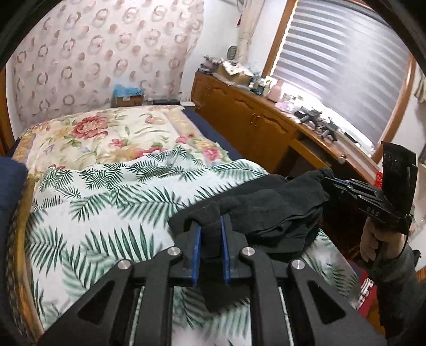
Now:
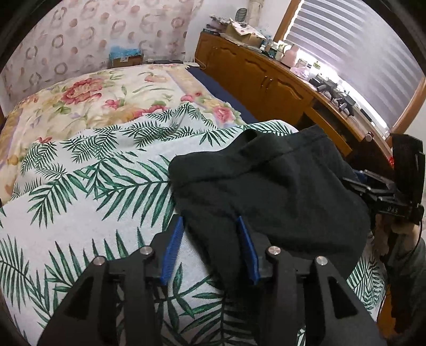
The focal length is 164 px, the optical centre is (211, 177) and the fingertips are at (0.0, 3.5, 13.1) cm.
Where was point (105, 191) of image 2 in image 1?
[122, 204]
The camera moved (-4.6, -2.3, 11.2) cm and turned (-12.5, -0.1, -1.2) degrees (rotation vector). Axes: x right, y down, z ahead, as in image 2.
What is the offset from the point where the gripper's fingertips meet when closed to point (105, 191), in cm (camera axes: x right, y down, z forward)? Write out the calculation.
Same point in image 1: (122, 204)
Lens distortion: too large to triangulate
Depth by eye ≈ 12.5 cm
Right of the camera ≈ -9.6 cm
Down from the camera ≈ 1.3 cm
Offset = (right, down, depth) - fingertips = (-9.6, 1.3, 12.5) - (0.0, 3.5, 13.1) = (-9.6, -2.2, -0.6) cm
Between the fingers? no
